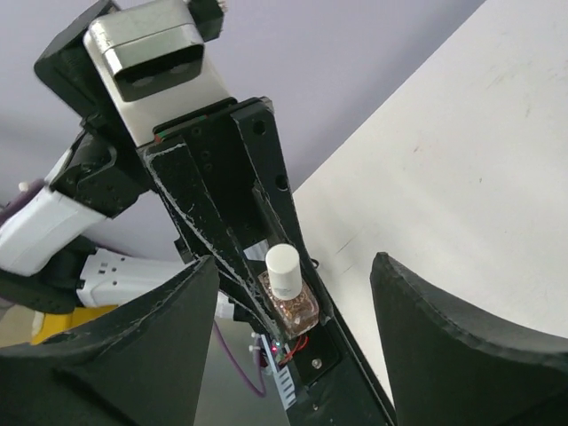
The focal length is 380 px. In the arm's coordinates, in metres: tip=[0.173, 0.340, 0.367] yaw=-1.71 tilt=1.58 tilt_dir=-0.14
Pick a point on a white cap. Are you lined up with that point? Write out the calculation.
White cap: pixel (283, 259)
Going straight down, the gripper lands at: (536, 421)
Offset right in the image ≈ -0.017 m
Offset up in the image ≈ 0.016 m
Image right, in the arm's axes = (cos(yaw), sin(yaw)) = (cos(-1.71), sin(-1.71)) = (-0.139, -0.990)
Image up, in the arm's axes = (-sin(yaw), cos(yaw)) = (0.990, -0.139)
Move = offset right · image right + offset up · image up = -0.017 · (-0.139, -0.990) + 0.016 · (0.990, -0.139) = (0.018, 0.015) m
Goal = tip + move = (0.173, 0.340) + (0.018, 0.015) = (0.191, 0.355) m
Length of the move = √(0.018² + 0.015²) = 0.023 m
Lined up (within 0.02 m)? 0.023 ≥ 0.02, so no
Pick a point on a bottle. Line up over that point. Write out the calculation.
Bottle: pixel (286, 288)
Going straight down, the gripper lands at: (536, 421)
Offset right in the image ≈ -0.028 m
Offset up in the image ≈ 0.010 m
Image right, in the arm's axes = (cos(yaw), sin(yaw)) = (cos(-1.71), sin(-1.71)) = (-0.139, -0.990)
Image up, in the arm's axes = (-sin(yaw), cos(yaw)) = (0.990, -0.139)
Move = offset right · image right + offset up · image up = -0.028 · (-0.139, -0.990) + 0.010 · (0.990, -0.139) = (0.014, 0.026) m
Goal = tip + move = (0.173, 0.340) + (0.014, 0.026) = (0.187, 0.366) m
Length of the move = √(0.014² + 0.026²) = 0.030 m
Lined up already (within 0.02 m)? 0.030 ≥ 0.02, so no
